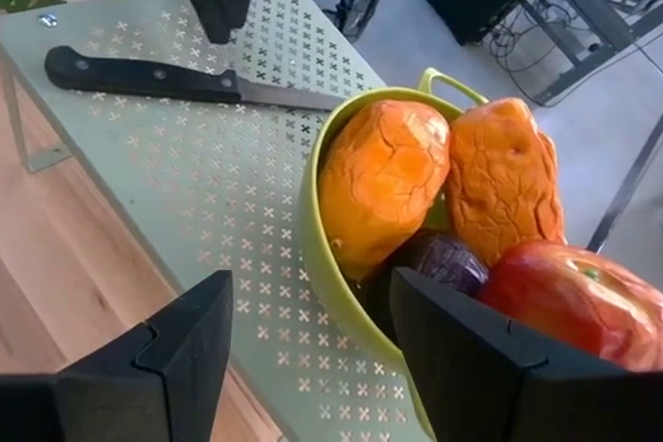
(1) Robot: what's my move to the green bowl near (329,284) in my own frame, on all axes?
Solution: About 8 millimeters to the right, 27 millimeters down and 45 millimeters forward.
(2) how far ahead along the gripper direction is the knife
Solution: 144 millimeters from the fingertips.
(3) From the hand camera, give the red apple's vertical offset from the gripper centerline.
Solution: Shift 15 millimeters down to line up.
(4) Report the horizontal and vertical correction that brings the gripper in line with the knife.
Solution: About 99 millimeters to the left and 46 millimeters up.
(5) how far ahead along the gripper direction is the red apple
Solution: 23 millimeters along the approach axis.
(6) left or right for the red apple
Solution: I'd say right.
